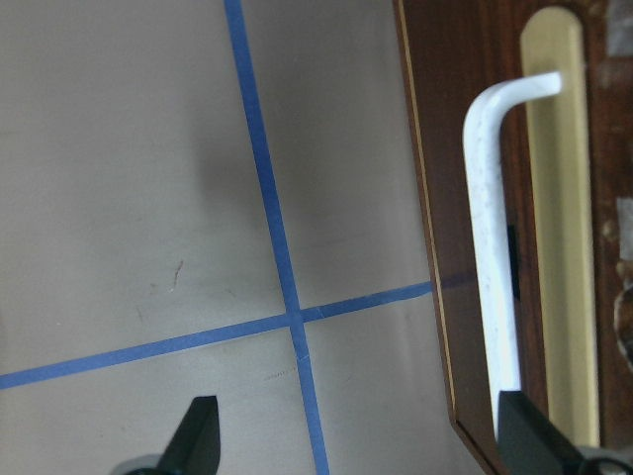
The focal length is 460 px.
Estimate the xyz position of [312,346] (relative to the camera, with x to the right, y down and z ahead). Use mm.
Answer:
(-5, 79, 337)

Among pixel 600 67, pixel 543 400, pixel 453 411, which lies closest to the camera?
pixel 600 67

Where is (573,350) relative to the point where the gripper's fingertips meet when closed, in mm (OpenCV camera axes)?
(89, -13, 22)

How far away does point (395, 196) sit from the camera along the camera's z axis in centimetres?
32.2

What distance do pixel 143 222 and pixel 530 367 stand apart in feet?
0.78

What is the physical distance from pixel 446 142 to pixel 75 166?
0.23 metres

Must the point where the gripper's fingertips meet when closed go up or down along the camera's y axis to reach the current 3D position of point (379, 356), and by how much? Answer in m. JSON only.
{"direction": "down", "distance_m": 0.032}

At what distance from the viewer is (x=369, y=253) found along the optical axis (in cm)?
32.8

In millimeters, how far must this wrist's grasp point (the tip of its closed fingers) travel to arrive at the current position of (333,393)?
197

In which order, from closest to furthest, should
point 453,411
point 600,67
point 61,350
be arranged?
point 600,67
point 61,350
point 453,411

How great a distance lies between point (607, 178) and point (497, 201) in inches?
1.33

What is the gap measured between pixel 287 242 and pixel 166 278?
84mm

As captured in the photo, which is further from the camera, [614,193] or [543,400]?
[543,400]

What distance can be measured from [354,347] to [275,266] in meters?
0.09

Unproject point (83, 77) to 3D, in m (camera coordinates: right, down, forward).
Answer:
(-0.140, -0.096, 0.272)

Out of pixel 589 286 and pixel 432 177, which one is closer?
pixel 589 286

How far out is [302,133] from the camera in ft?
0.99

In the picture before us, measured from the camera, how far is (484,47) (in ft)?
0.67

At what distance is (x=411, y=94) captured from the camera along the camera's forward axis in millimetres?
294

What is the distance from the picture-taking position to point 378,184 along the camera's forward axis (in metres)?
0.32

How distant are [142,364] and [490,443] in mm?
243

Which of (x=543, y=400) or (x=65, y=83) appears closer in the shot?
(x=543, y=400)

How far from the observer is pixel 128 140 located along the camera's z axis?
0.28 meters

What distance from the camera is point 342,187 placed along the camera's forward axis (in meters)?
0.31

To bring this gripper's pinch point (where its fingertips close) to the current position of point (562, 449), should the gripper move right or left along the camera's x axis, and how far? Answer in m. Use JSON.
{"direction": "right", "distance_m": 0.047}

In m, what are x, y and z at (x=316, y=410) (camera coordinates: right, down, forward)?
(-0.002, 0.130, 0.349)

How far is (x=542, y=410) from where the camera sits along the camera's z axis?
218mm
